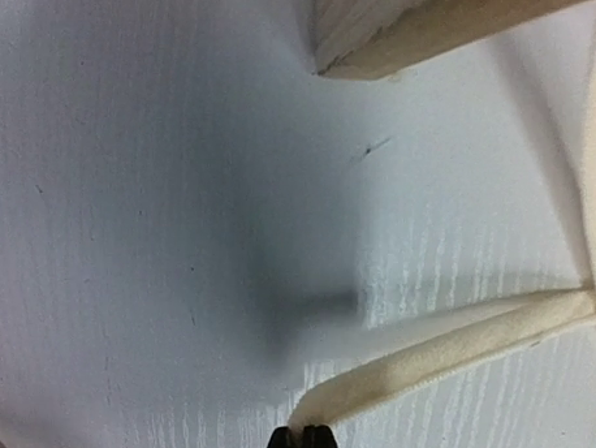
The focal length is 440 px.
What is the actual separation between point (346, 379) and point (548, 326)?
6.4cm

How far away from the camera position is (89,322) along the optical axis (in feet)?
0.322

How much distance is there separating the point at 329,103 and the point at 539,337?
0.092 metres

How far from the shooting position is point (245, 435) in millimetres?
109

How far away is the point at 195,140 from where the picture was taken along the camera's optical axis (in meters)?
0.094

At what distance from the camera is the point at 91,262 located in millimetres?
96

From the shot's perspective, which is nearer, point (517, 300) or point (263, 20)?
point (263, 20)

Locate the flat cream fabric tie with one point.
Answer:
(463,350)

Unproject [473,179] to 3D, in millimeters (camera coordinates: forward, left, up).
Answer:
(106, -44, 11)

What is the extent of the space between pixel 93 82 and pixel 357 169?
6.4 centimetres

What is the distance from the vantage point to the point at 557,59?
0.338 ft

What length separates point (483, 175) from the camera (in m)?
0.106

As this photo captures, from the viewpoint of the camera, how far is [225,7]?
0.295ft

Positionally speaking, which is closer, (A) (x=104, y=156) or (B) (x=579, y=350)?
(A) (x=104, y=156)

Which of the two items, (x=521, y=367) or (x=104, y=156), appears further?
(x=521, y=367)

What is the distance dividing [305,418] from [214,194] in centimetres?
6.2

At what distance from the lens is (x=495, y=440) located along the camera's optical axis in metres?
0.123

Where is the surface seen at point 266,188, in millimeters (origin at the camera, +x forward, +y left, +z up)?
(99, 7, 8)
